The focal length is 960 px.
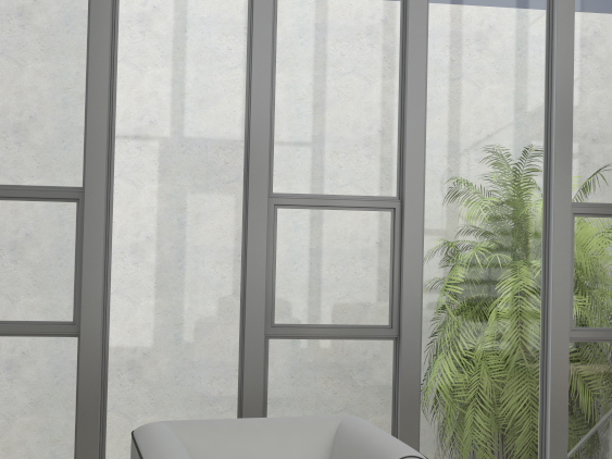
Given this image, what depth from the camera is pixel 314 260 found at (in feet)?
18.8

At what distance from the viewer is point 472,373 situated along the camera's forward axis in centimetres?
578

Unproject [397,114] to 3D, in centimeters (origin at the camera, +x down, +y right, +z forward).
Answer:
(-69, 55, 578)

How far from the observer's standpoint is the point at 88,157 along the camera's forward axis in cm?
554

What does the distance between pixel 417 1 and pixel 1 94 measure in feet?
8.08

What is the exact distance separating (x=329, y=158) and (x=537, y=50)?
4.77 feet

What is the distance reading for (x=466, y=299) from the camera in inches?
228

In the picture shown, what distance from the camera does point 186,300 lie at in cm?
567

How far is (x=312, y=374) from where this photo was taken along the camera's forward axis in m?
5.71

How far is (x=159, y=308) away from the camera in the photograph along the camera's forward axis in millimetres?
5657

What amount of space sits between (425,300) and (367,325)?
0.38m

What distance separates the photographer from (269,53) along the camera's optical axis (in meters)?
5.62

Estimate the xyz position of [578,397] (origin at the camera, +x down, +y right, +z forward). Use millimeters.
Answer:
(1033, 1676, 5824)

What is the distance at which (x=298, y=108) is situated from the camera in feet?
18.8

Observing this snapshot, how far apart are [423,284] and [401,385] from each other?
62 cm

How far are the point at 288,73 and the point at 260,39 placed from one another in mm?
267

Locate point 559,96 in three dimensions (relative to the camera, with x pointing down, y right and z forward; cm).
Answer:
(-81, 153, 574)

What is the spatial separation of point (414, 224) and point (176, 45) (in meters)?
1.74
